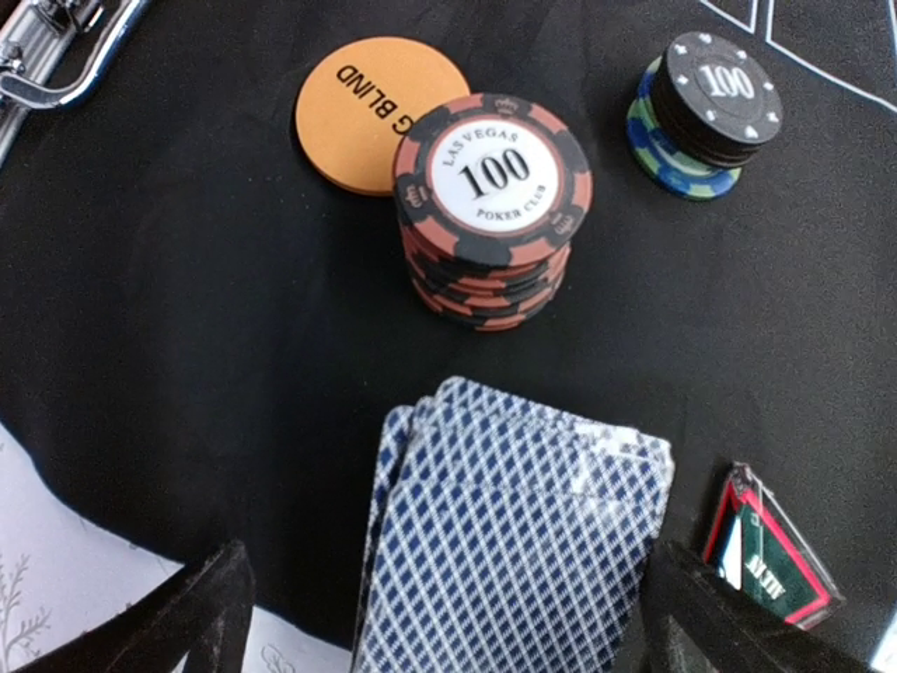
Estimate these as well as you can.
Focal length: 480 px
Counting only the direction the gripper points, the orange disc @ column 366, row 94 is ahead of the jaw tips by 7.3 cm.
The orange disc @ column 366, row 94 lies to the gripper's left.
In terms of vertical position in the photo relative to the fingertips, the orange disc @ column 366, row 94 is further up.
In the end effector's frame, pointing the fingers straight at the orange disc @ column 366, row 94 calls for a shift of 2.2 cm left and 9.4 cm up.
